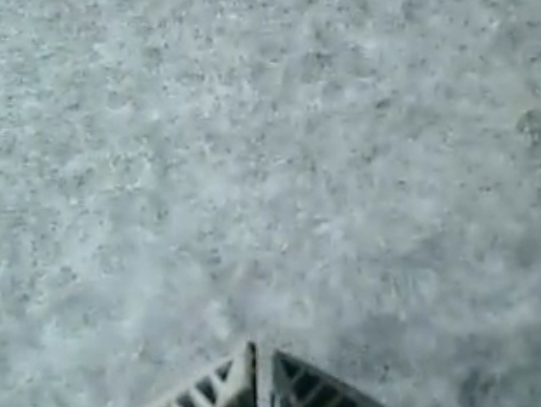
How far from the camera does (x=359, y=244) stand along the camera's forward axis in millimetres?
177

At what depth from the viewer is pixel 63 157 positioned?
198mm

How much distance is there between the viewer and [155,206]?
0.188 metres

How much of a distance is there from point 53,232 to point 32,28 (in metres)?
0.062

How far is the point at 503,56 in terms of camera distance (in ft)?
0.647

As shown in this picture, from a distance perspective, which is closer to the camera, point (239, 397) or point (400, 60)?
point (239, 397)

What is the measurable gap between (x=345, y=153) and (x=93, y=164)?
0.201 ft

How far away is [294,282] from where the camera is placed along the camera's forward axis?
0.572 feet

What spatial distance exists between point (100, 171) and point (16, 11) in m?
0.058

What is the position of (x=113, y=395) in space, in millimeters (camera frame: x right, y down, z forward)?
(-33, 41, 168)

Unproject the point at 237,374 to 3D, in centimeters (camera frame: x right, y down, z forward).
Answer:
(-0.5, 2.6, 12.0)

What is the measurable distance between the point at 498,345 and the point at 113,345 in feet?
0.273

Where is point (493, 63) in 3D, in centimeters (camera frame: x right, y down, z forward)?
(5.6, -3.5, 19.6)

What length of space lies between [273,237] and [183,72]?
0.054 metres

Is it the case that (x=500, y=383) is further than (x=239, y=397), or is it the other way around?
(x=500, y=383)

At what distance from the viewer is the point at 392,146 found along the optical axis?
0.617ft

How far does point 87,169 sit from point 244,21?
2.24 inches

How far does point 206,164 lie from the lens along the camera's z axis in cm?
19.2

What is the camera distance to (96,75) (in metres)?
0.209

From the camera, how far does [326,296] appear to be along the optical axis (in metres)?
0.172

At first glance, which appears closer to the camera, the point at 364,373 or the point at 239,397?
the point at 239,397
